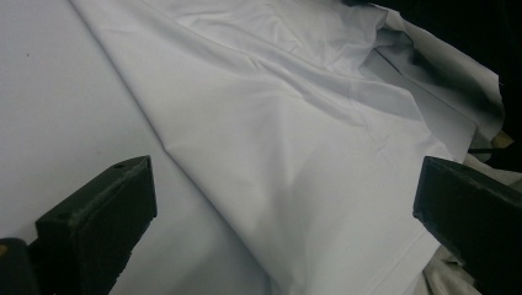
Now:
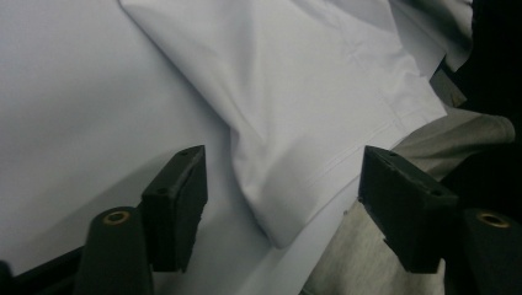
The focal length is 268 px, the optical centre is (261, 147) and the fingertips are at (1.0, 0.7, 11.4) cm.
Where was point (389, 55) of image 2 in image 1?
[418, 145]
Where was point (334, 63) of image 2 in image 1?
[364, 165]
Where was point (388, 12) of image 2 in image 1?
[412, 102]
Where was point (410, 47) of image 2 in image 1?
[440, 128]
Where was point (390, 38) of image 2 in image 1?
[418, 127]
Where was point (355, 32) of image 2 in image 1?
[381, 127]
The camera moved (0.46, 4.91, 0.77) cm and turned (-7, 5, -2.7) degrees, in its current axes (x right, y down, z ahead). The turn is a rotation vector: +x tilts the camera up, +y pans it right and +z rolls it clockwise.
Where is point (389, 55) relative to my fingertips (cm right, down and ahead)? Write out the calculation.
In image 1: (418, 145)
Lens distortion: small
With the camera's turn undone = (418, 145) rotated by (7, -5, 2.7) degrees = (390, 120)
Parallax in y = 120 − 55 = 65 px
Pixels from centre = 120 − 147 = -27 px
Depth = (focal length × move down − pixels from centre × move ahead) ÷ parallax = (268 × 4.91 − (-27) × 0.77) ÷ 65 = (1315.88 − (-20.79)) ÷ 65 = 1336.67 ÷ 65 = 20.6 cm
Right of the camera ≈ 10.0 cm
Down from the camera ≈ -7.1 cm
From the fingertips = (right, down, depth) − fingertips = (10.0, -7.1, 20.6) − (1.0, 0.7, 11.4) = (9.0, -7.8, 9.2) cm
Would the fingertips close on that exact spot? no
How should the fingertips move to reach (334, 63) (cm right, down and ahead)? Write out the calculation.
In image 1: (364, 165)
Lens distortion: small
With the camera's turn undone = (364, 165) rotated by (7, -5, 2.7) degrees = (338, 136)
Parallax in y = 136 − 63 = 73 px
Pixels from centre = 136 − 147 = -11 px
Depth = (focal length × move down − pixels from centre × move ahead) ÷ parallax = (268 × 4.91 − (-11) × 0.77) ÷ 73 = (1315.88 − (-8.47)) ÷ 73 = 1324.35 ÷ 73 = 18.1 cm
Right of the camera = (x − centre x) × depth ÷ focal length = (334 − 261) × 18.1 ÷ 268 = 4.9 cm
Down from the camera = (y − centre y) × depth ÷ focal length = (63 − 147) × 18.1 ÷ 268 = -5.7 cm
From the fingertips = (right, down, depth) − fingertips = (4.9, -5.7, 18.1) − (1.0, 0.7, 11.4) = (3.9, -6.4, 6.7) cm
Would the fingertips close on that exact spot? no
